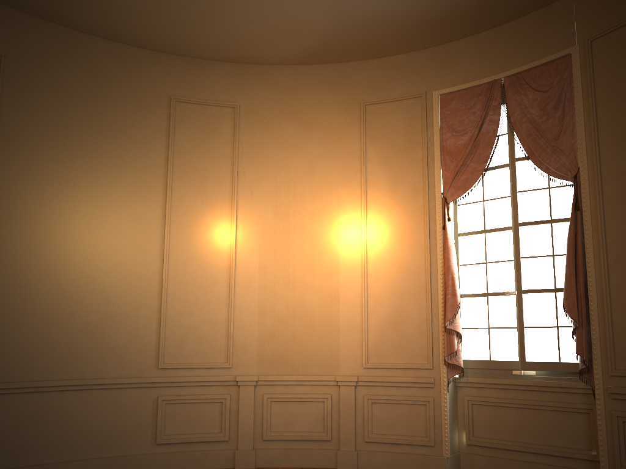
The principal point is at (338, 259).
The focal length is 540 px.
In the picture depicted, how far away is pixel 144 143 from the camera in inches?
218

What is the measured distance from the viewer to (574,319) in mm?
4386

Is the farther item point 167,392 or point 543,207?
point 167,392

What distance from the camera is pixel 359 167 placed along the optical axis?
5737 mm

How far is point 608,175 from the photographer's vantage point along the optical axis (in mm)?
4362

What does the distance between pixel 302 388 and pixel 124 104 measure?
3.40 meters

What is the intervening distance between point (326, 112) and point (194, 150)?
1469mm

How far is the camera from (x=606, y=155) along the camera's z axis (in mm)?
4393

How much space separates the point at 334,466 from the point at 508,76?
4123mm

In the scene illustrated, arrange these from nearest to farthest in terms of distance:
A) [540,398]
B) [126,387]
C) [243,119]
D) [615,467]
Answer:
[615,467]
[540,398]
[126,387]
[243,119]

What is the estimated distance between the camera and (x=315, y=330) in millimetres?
5557

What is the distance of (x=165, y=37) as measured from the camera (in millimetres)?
5462

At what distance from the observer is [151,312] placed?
5.35 meters

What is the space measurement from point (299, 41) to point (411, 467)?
4.35 metres

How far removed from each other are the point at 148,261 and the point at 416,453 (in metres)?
3.21

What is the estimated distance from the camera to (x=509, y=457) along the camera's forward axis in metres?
4.93

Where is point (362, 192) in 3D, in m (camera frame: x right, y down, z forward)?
(0.26, -0.70, 5.66)

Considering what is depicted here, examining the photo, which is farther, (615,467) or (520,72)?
(520,72)

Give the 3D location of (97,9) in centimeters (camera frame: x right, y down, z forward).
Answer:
(-222, -231, 500)

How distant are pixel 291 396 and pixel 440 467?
1578 mm

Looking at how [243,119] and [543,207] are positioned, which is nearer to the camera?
[543,207]

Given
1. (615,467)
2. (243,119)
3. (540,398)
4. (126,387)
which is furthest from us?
(243,119)

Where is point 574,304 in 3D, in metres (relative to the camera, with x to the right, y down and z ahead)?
(1.92, 0.36, 4.40)
